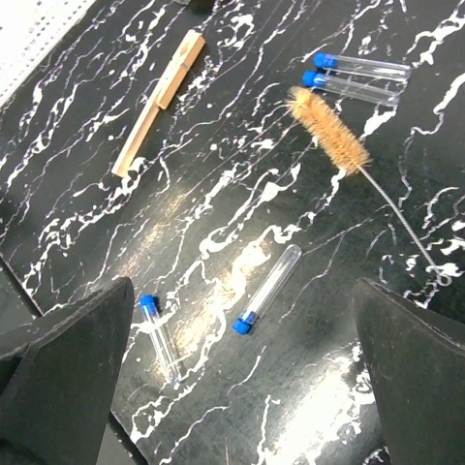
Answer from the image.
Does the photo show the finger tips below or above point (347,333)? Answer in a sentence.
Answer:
In the photo, the finger tips are above point (347,333).
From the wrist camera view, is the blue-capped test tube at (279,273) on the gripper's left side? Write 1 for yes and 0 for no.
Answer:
0
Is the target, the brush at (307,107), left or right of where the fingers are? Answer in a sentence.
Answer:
To grasp the brush at (307,107), the jaws have to slide right.
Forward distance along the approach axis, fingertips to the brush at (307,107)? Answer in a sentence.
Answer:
The approach-axis offset between the TCP and the brush at (307,107) is 0.218 meters.
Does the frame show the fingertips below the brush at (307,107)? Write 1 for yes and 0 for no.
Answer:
1.
